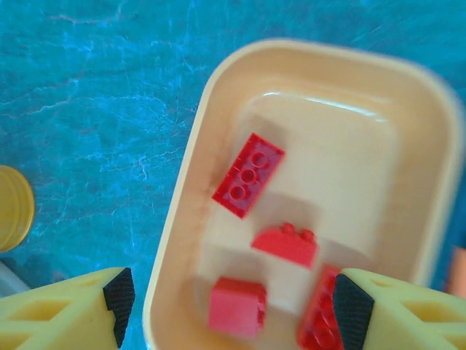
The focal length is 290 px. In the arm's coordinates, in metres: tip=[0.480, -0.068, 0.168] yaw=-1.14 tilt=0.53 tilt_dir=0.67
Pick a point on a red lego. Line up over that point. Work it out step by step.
Red lego: at (258, 160)
Spot straight below the gripper: (260, 226)
Error right in the image ≈ 0.000 m
Error up in the image ≈ 0.055 m
Image right, in the arm's axes = (cos(yaw), sin(yaw)) = (cos(-1.14), sin(-1.14)) = (0.418, -0.909)
Image up, in the arm's axes = (-sin(yaw), cos(yaw)) = (0.909, 0.418)
Move = error right × image right + error up × image up = 0.000 × (0.418, -0.909) + 0.055 × (0.909, 0.418) = (0.050, 0.023) m
Goal = tip + move = (0.480, -0.068) + (0.050, 0.023) = (0.530, -0.045) m
Length of the move = √(0.050² + 0.023²) = 0.055 m
Lined up before moving (within 0.02 m)? 0.055 ≥ 0.02, so no
